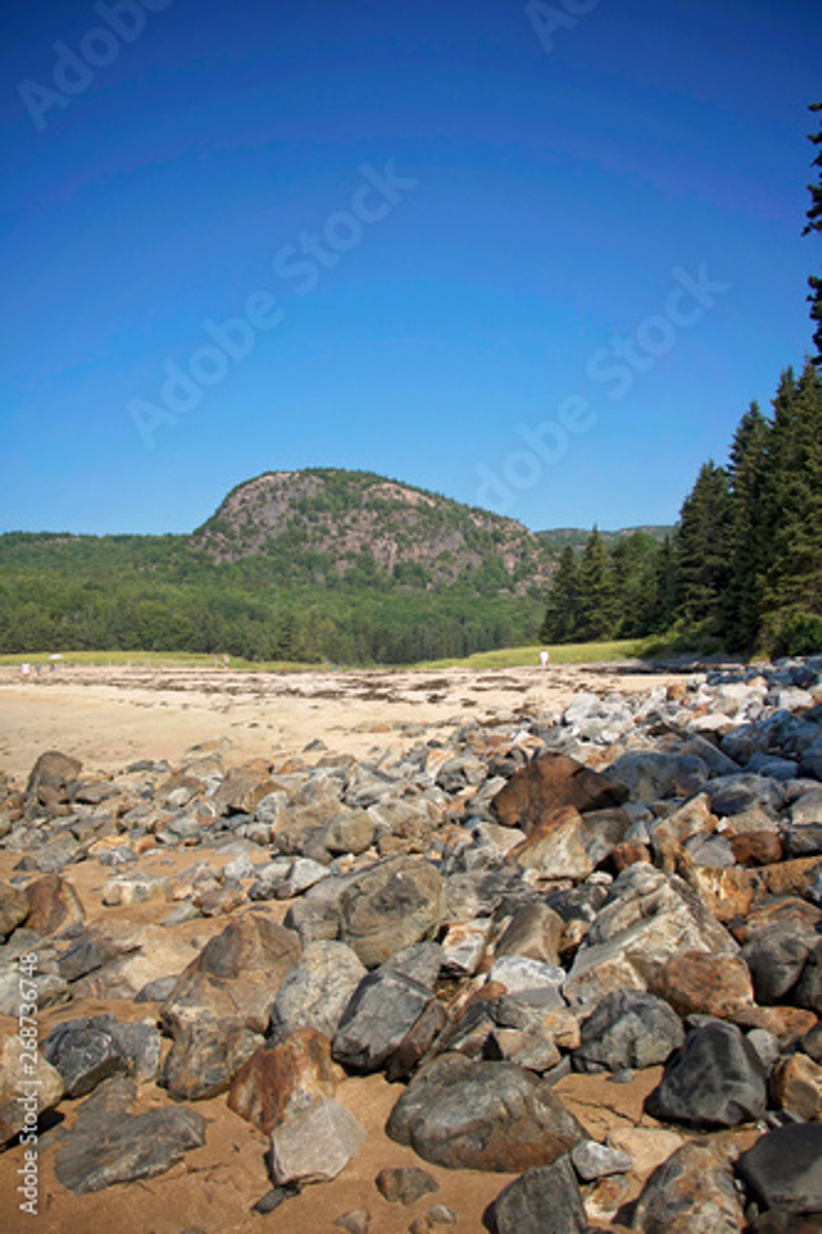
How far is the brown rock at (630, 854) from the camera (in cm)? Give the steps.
Edge pixels: (609, 861), (649, 848)
Actual size ≈ 37.6 cm
Size in the image = √((649 − 609)² + (861 − 848)²) = 42 px
Focal length ≈ 730 px
Depth = focal length × actual size ÷ size in the image = 730 × 37.6 ÷ 42 = 653.5 cm
